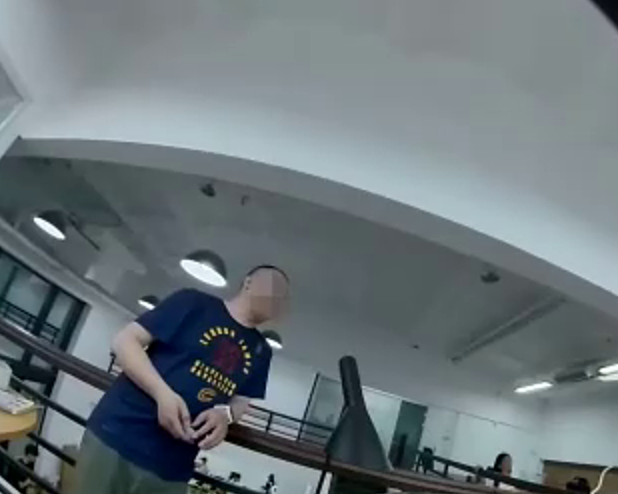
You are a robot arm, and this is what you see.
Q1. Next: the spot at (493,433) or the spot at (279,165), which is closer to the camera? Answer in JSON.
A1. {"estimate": "spot at (279,165)"}

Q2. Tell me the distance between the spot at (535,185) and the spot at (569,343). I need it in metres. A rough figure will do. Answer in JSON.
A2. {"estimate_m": 4.0}

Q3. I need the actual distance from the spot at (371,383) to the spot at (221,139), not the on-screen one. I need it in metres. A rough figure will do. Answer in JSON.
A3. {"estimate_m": 5.4}

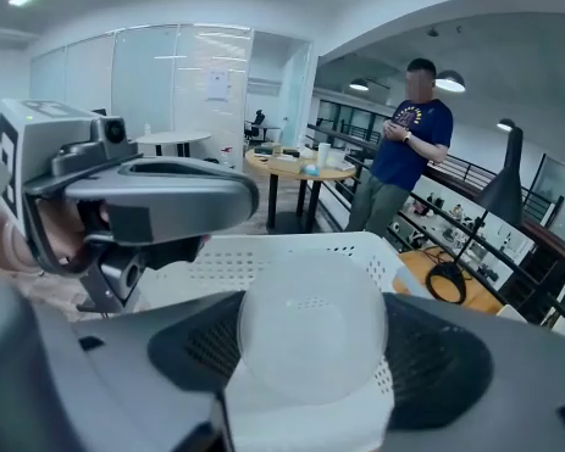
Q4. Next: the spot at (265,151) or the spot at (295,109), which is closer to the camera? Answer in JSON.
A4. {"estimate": "spot at (265,151)"}

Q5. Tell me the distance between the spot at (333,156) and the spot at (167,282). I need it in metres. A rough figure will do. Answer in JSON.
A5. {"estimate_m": 1.6}

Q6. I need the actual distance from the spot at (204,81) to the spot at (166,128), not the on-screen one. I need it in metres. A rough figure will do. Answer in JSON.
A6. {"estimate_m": 0.9}

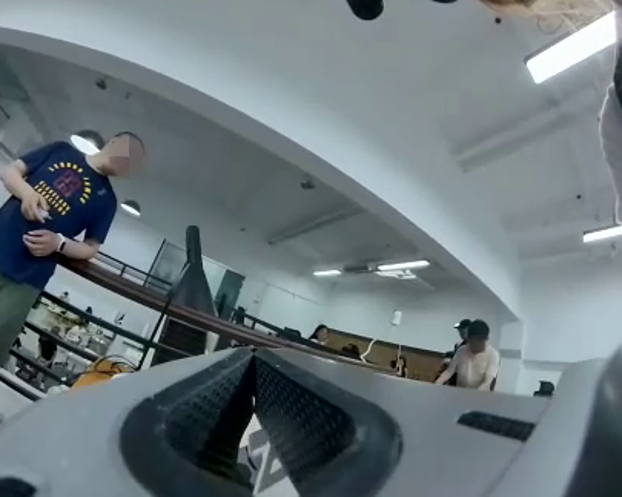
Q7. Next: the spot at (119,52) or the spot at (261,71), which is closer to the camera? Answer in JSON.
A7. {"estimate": "spot at (119,52)"}

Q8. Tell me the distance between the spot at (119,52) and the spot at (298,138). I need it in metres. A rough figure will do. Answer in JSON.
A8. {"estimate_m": 1.3}

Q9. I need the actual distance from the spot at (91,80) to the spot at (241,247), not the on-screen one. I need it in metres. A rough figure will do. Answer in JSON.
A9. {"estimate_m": 5.1}

